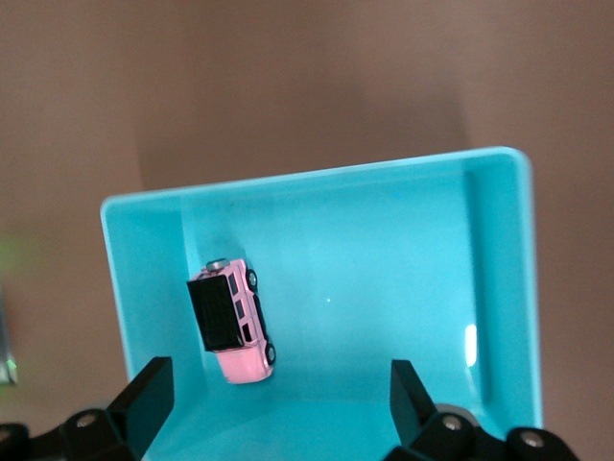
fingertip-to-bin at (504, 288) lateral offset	0.165 metres to the right
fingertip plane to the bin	0.126 metres
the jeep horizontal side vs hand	Left
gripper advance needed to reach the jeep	0.179 metres
